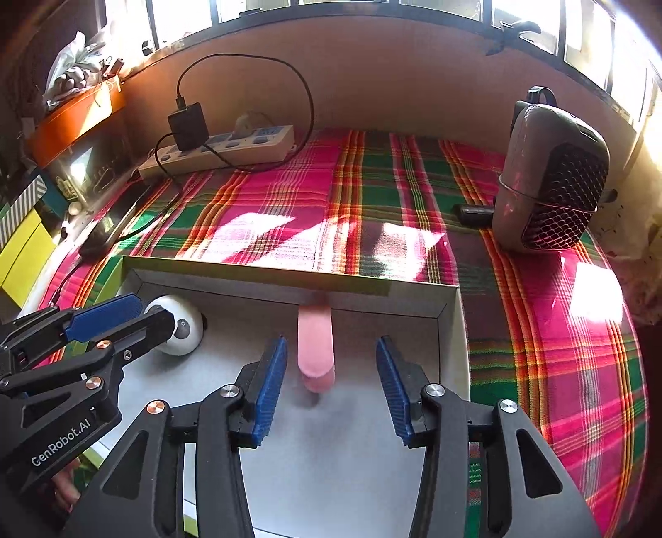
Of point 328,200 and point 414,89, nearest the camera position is point 328,200.
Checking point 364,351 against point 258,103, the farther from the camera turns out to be point 258,103.
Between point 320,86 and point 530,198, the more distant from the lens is point 320,86.
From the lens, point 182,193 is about 271mm away.
